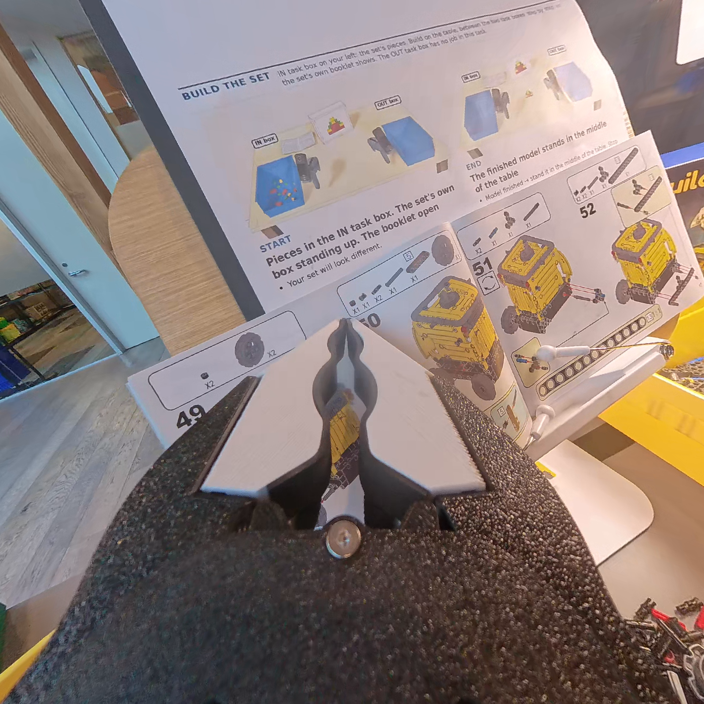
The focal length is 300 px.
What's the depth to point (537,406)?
~181 millimeters

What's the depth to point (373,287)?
~146 millimeters

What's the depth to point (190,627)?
~42 millimeters

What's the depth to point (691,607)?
~207 millimeters

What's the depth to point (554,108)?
~192 millimeters

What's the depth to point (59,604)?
~345 millimeters

